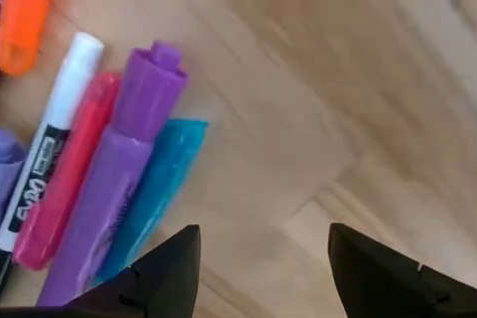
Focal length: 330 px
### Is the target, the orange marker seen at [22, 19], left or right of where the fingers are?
I'd say left.

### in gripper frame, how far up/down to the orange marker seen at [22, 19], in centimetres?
For the arm to point straight at the orange marker seen at [22, 19], its up/down shift in the gripper frame is 6.7 cm up.

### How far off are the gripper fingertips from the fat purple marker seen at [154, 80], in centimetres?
About 6.1 cm straight-line.

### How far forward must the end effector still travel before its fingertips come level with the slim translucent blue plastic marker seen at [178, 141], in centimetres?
Around 1.0 cm forward.

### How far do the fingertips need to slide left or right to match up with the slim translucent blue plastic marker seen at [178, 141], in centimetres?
Roughly 3.0 cm to the left for the slim translucent blue plastic marker seen at [178, 141].

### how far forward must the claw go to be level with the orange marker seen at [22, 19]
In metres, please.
Approx. 0.011 m.

